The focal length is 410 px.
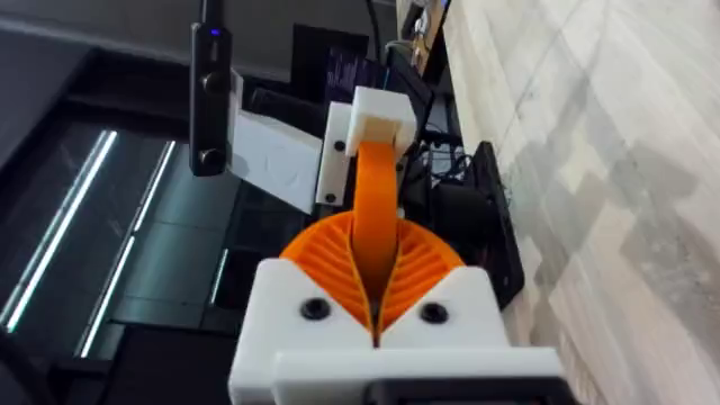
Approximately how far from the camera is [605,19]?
0.31 metres

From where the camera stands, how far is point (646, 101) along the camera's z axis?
25.9cm

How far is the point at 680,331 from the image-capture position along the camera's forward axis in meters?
0.21

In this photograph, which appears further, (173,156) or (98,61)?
(173,156)

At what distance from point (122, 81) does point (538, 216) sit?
3527 millimetres

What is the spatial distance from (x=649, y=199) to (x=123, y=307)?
363.7 centimetres

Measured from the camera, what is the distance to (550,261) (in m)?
0.34

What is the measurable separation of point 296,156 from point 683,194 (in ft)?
0.80

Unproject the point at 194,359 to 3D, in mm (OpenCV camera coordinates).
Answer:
(-677, 647, 1630)

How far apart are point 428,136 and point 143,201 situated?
315.1 cm

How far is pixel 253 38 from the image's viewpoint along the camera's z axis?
121.59 inches

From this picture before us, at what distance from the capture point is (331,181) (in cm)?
28.3

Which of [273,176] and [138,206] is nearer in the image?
[273,176]

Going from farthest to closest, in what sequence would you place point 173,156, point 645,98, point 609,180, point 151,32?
point 173,156
point 151,32
point 609,180
point 645,98

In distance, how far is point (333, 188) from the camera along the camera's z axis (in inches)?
11.21

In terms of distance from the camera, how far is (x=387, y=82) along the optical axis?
113.1cm

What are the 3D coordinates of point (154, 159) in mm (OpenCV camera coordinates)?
(-1870, -332, 3662)

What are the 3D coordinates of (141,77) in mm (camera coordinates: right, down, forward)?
(-1731, -926, 3184)

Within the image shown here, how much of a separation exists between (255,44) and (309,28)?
146.0cm

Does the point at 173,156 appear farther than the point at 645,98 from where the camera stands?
Yes

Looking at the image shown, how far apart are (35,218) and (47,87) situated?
3.029ft

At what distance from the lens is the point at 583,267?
294 millimetres

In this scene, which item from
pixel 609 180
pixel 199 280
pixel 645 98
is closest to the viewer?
pixel 645 98
